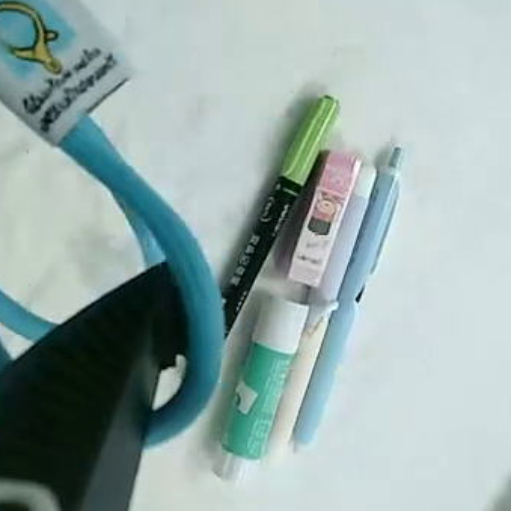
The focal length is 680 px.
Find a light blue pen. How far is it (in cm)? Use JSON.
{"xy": [380, 208], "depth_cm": 30.3}
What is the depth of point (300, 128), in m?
0.293
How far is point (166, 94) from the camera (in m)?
0.286
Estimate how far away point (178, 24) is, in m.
0.285
